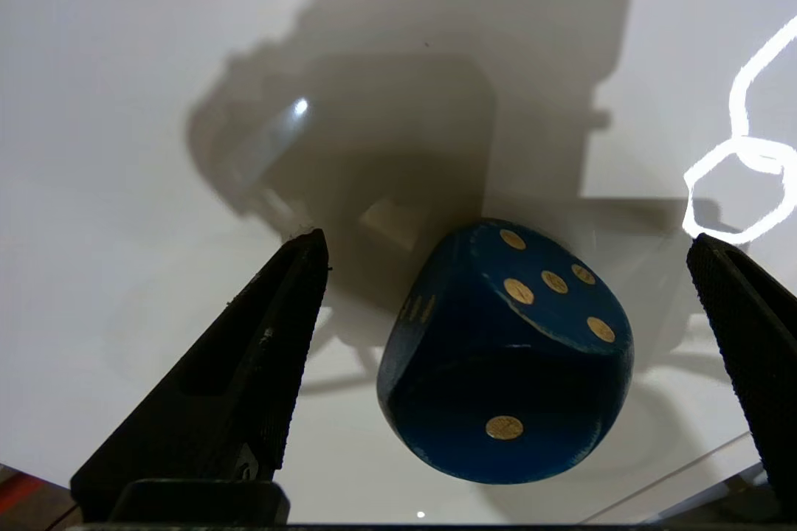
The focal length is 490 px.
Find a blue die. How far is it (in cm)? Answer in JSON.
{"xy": [507, 363], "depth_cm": 10.1}
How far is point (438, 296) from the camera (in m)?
0.113
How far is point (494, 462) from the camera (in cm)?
11.7
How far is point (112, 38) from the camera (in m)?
0.117
